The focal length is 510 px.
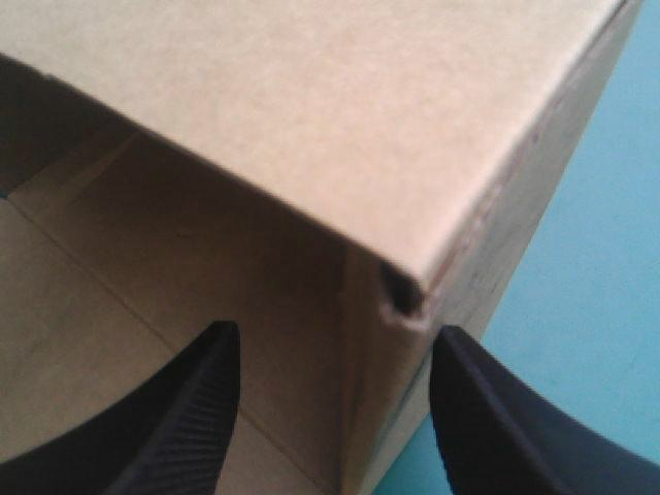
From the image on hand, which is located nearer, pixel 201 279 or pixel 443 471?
pixel 443 471

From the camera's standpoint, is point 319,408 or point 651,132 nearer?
point 319,408

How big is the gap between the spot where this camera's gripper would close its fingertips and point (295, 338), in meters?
0.139

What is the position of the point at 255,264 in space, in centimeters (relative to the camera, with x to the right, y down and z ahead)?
(-4.1, 2.3, 28.0)

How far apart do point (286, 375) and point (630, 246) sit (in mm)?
189

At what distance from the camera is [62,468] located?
63 millimetres

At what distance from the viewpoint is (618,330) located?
247 mm

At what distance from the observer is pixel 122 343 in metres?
0.263

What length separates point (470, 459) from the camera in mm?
92

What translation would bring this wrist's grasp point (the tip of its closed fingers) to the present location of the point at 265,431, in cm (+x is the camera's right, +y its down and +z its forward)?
(-3.1, 6.5, 11.6)

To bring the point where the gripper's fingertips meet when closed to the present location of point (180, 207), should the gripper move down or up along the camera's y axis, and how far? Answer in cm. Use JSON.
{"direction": "up", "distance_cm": 4.1}

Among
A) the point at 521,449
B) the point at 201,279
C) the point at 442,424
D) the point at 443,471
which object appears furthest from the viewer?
the point at 201,279

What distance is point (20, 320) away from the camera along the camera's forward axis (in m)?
0.274

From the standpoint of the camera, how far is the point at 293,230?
0.289 m

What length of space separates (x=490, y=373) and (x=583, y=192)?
0.743ft

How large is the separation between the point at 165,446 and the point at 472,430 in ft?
0.172

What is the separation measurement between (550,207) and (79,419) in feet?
0.869

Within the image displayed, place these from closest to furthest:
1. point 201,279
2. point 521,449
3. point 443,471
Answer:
point 521,449 < point 443,471 < point 201,279

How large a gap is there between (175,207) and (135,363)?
0.301 ft

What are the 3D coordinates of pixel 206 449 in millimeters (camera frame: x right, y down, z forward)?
(-23, 42, 96)

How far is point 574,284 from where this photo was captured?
26.0 cm

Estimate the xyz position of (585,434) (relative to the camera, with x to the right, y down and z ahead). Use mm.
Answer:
(38, 31, 76)

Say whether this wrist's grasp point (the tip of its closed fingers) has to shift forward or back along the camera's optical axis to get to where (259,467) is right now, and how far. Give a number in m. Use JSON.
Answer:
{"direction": "forward", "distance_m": 0.109}

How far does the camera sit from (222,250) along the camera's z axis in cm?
28.6

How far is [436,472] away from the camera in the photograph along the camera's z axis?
0.737 feet

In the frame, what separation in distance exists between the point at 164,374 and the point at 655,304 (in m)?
0.247

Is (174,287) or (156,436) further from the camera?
(174,287)
